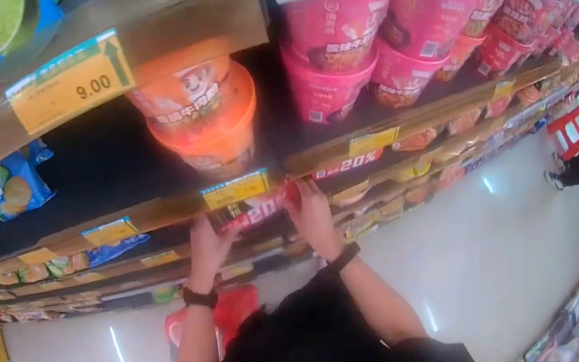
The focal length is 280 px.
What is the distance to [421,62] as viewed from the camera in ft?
0.952

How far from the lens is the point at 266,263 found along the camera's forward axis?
4.239 ft

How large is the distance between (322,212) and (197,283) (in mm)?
253

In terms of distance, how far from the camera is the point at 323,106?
0.336m

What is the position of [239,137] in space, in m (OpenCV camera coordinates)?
(-0.052, -0.045, 0.292)

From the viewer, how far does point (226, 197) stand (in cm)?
36.7

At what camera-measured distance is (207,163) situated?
292 mm

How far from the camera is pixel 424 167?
811 millimetres

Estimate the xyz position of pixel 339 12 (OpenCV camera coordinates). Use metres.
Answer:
(0.043, -0.135, 0.198)

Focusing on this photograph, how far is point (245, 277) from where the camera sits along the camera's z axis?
4.369ft

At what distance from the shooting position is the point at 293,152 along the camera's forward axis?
43.2 cm

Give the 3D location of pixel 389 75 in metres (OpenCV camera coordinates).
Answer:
(0.132, -0.134, 0.334)

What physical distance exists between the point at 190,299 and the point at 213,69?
41.5 cm

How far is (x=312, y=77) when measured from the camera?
295 mm

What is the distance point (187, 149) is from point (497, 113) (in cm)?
87.7
